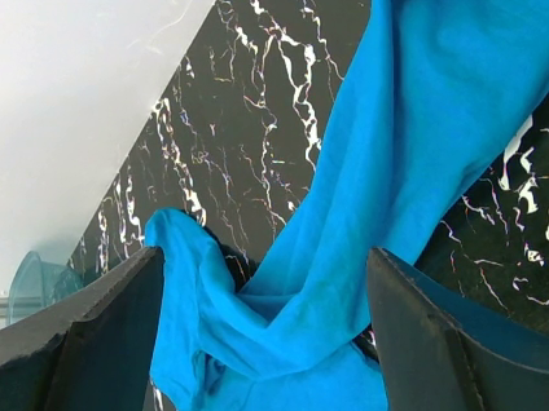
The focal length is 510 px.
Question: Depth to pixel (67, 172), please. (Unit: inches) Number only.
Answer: 28.7

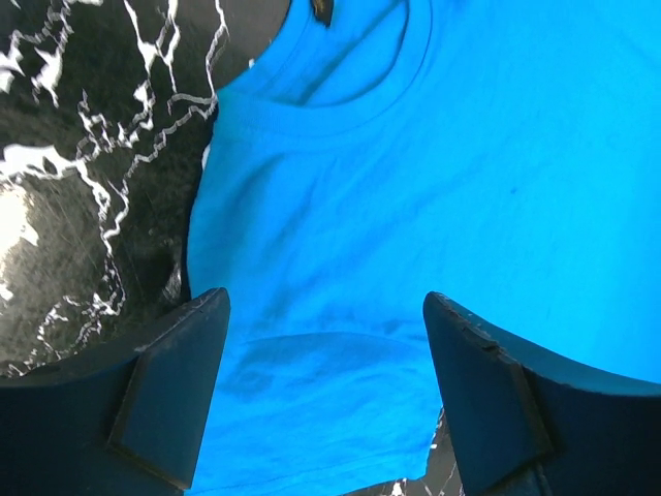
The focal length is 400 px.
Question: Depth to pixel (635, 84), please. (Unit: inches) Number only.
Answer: 15.4

